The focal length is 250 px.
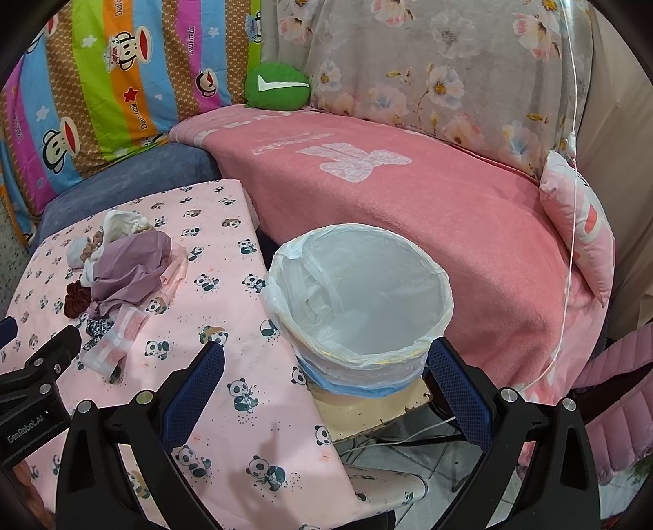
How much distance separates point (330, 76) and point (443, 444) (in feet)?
5.519

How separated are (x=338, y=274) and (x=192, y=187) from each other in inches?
15.93

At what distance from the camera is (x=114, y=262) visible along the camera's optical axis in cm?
22.3

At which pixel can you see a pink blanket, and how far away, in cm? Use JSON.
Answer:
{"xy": [408, 196], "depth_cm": 45.5}

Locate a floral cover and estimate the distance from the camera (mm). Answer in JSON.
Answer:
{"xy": [429, 69], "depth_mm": 655}

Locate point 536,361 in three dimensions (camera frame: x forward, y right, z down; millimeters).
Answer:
(286, 335, 139)

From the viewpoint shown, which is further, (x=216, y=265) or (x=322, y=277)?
(x=322, y=277)

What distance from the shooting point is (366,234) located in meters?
0.412

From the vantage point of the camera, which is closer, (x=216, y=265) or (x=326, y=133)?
(x=216, y=265)

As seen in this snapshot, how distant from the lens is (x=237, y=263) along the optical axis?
13.54 inches

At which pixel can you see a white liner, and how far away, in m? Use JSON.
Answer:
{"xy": [359, 294], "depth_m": 0.491}

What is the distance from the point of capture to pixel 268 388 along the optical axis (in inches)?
8.84

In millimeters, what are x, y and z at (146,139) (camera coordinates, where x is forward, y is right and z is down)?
(789, -807, -604)

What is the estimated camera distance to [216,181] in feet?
1.778

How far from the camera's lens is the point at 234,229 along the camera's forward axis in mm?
401

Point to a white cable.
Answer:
(574, 219)

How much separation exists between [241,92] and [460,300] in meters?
1.365

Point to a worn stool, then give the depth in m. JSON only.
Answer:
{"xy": [367, 412], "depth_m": 0.428}

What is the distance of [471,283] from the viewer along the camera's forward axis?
0.351 m

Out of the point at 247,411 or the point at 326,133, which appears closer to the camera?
the point at 247,411

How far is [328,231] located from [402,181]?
0.231 metres

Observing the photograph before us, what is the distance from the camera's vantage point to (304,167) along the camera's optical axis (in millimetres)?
507
